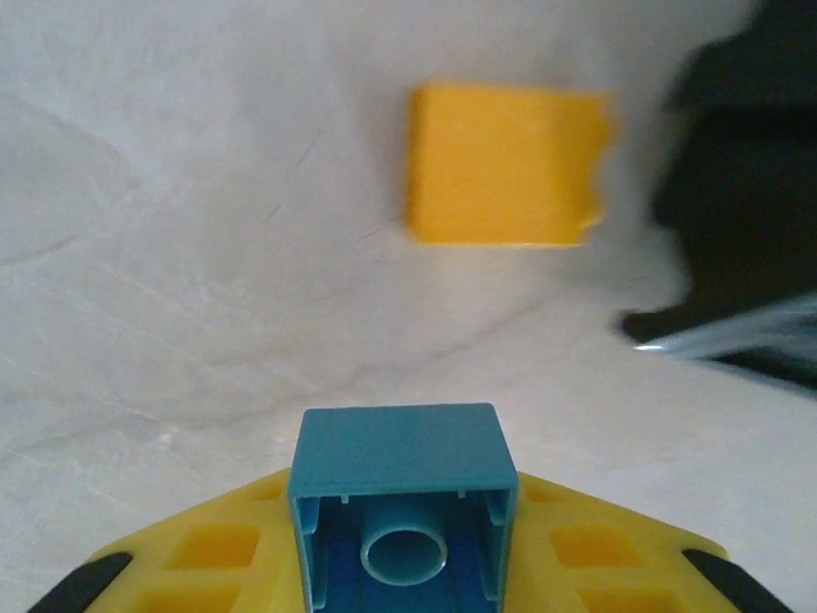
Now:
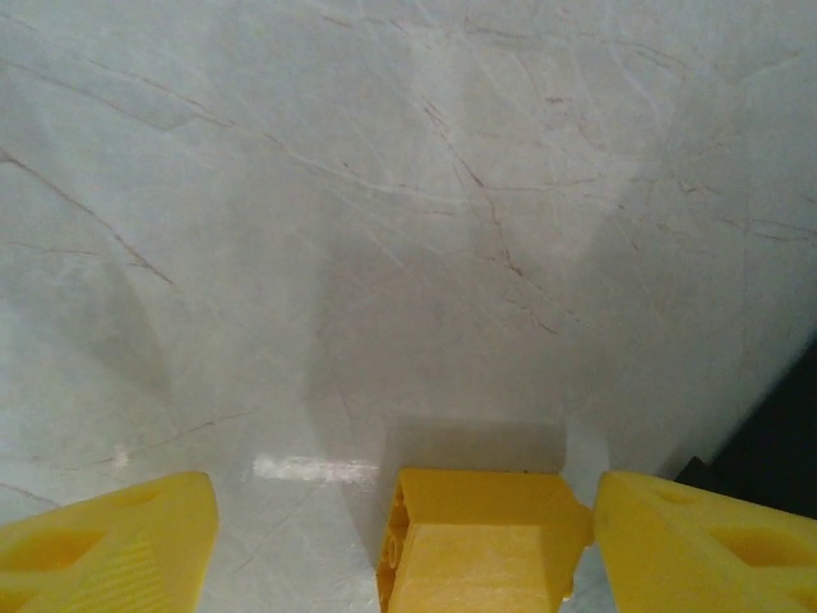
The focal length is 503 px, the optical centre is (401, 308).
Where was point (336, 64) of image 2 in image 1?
out of view
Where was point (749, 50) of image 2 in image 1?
out of view
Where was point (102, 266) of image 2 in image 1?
out of view
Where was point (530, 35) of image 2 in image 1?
out of view
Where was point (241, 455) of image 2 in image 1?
[256, 68]
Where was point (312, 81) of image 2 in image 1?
out of view
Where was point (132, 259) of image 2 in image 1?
out of view
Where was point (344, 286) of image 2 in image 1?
out of view
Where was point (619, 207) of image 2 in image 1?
out of view
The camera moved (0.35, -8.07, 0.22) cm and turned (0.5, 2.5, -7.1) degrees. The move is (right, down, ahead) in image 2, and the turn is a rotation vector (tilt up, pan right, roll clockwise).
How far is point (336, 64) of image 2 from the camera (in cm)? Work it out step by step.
In image 1: out of view, so can't triangulate
Depth ≈ 7.5 cm
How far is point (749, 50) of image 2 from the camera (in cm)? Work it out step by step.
In image 1: out of view, so can't triangulate
Depth ≈ 8.4 cm
